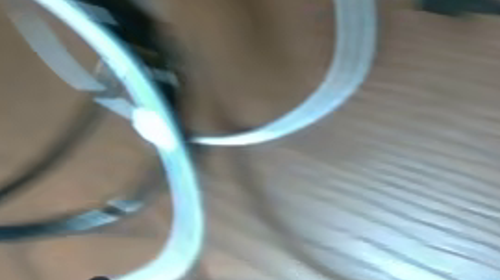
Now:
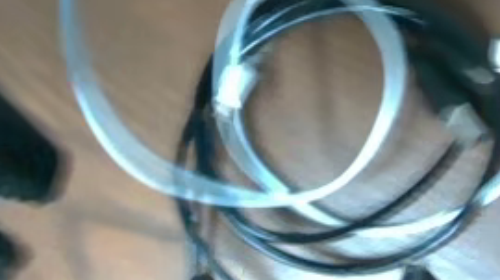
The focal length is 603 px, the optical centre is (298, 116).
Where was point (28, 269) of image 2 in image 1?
out of view
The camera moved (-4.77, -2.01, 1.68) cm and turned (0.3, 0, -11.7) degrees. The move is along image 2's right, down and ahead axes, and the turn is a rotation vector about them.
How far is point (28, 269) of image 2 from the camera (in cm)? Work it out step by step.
Same point in image 1: out of view, so can't triangulate
Depth ≈ 31.6 cm
